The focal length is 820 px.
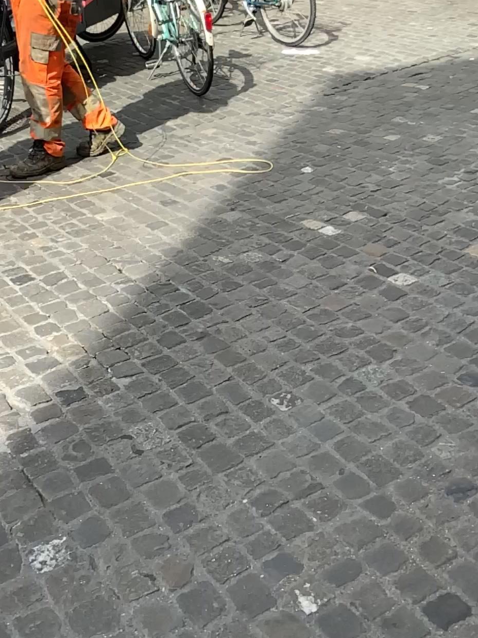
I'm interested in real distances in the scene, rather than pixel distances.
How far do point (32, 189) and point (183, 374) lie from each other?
6.38ft

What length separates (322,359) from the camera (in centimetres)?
264

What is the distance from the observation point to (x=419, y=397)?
246 centimetres

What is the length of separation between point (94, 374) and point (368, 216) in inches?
62.9

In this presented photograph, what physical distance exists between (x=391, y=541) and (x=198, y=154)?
2.93 m

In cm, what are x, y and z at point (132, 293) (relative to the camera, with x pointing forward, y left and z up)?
(306, 40, 10)

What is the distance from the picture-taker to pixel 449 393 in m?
2.47

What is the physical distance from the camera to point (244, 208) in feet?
12.3

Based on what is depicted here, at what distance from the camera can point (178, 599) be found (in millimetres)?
1815

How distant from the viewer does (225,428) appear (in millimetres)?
2342

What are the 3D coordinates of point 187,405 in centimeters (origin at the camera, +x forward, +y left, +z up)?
(244, 16, -26)

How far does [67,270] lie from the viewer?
3.26m

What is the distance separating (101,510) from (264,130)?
10.4 feet

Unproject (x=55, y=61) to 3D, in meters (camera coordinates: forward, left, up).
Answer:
(4.15, 0.93, 1.30)

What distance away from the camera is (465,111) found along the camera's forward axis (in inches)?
196

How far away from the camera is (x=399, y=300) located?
2.97 meters

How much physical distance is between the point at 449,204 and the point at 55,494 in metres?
2.36

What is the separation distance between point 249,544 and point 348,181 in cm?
245
